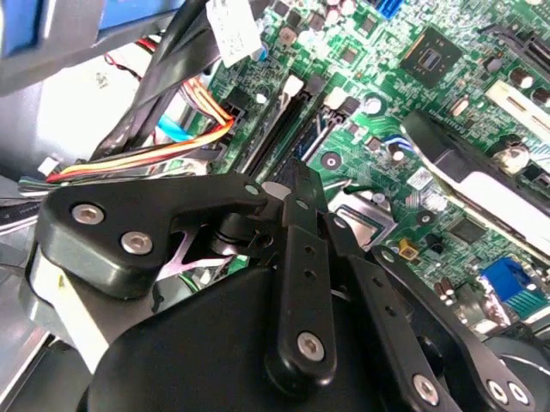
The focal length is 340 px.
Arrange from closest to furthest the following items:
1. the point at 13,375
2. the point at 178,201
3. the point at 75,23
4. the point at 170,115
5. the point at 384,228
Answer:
the point at 75,23, the point at 178,201, the point at 13,375, the point at 170,115, the point at 384,228

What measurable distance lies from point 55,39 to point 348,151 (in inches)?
6.24

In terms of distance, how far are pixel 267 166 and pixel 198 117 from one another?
0.157ft

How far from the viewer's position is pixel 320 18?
0.511 ft

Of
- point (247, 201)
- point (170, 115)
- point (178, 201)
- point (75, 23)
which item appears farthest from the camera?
point (170, 115)

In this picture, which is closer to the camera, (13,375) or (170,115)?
(13,375)

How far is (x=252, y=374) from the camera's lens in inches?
2.45

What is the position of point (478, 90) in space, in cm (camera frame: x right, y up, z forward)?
(10.4, 5.7, 17.1)

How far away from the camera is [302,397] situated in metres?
0.062

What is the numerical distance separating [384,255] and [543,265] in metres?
0.173

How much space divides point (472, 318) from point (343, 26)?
210mm

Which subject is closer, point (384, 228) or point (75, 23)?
point (75, 23)

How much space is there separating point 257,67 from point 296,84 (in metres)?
0.029

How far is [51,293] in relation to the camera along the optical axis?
0.254 ft

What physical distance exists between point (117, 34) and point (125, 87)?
0.060 meters

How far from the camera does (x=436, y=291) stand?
0.249 meters

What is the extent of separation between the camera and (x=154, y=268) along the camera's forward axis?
2.86 inches

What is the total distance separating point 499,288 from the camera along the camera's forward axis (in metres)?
0.225

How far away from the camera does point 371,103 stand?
0.178 metres

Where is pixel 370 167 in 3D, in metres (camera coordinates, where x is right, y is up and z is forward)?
(0.057, 0.021, 0.200)

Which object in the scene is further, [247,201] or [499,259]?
[499,259]

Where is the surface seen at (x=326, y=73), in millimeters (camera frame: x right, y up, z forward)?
(26, 66, 172)

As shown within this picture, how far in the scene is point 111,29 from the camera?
8.1 centimetres
